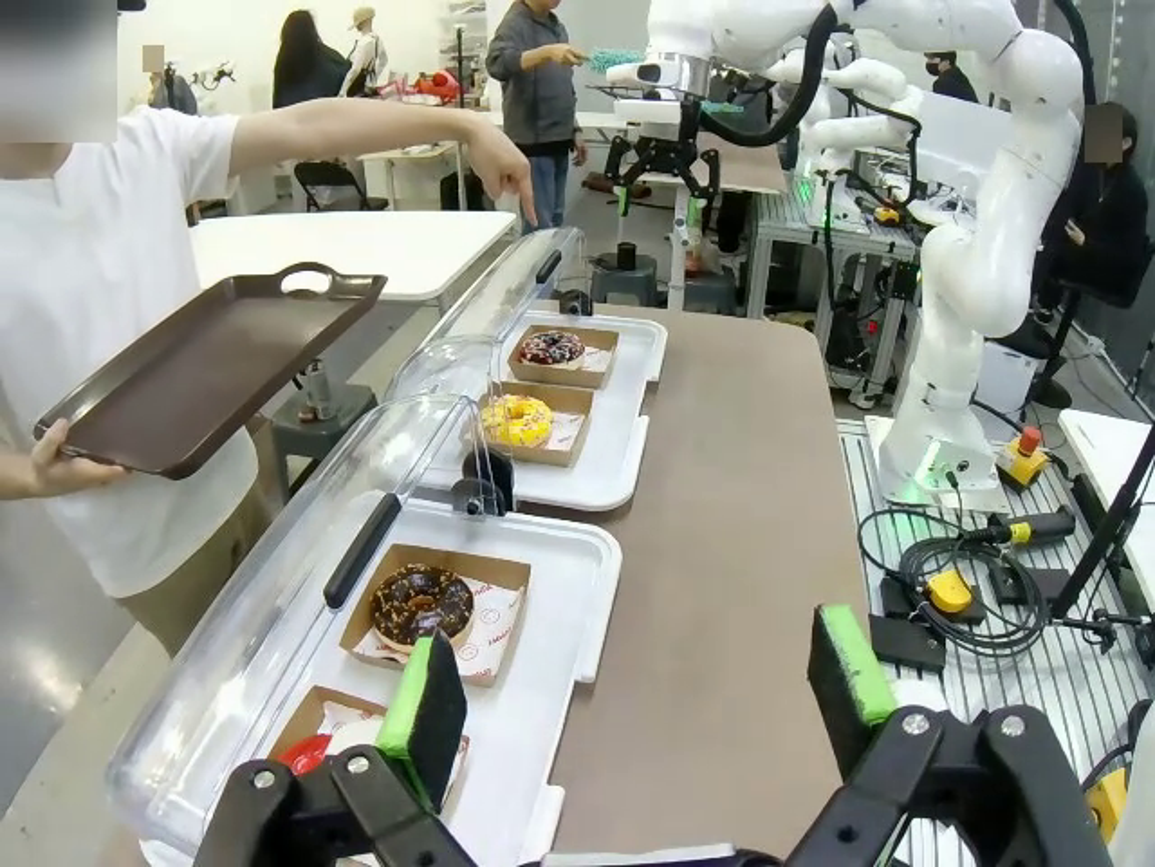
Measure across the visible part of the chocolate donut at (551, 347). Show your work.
Actual size ≈ 9.2 cm
Edges: (520, 347), (583, 347)
Apparent size = 583 − 520 = 63 px
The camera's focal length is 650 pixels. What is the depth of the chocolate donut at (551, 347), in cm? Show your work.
Distance = focal length × actual size ÷ apparent size = 650 × 9.2 ÷ 63 = 94.9 cm
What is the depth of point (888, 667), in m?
0.69
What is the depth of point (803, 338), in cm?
106.1
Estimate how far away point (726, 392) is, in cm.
91.1
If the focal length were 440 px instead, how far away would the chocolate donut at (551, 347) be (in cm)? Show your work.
Distance = focal length × actual size ÷ apparent size = 440 × 9.2 ÷ 63 = 64.3 cm
